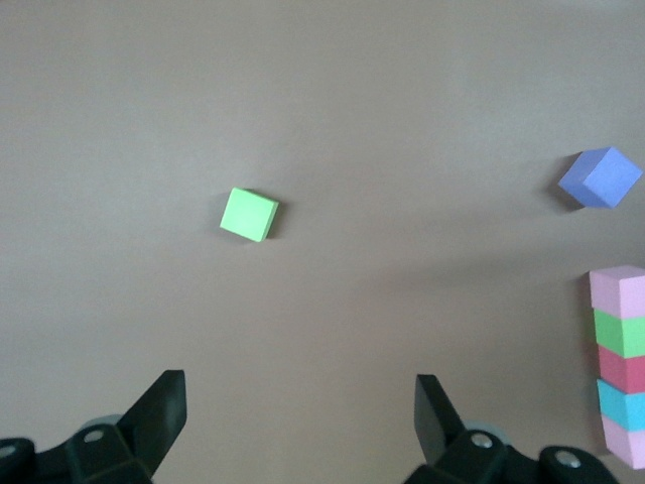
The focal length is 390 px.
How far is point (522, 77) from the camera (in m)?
0.576
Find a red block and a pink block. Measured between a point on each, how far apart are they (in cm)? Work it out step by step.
Red block: at (621, 372), depth ≈ 58.0 cm
Pink block: at (617, 286), depth ≈ 55.9 cm
Difference in the image plane ≈ 13.2 cm
Depth difference = 58.0 - 55.9 = 2.1 cm
Total distance = √(difference in the image plane² + depth difference²) = √(13.2² + 2.1²) = 13.4 cm
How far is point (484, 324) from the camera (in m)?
0.625
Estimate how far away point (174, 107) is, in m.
0.583
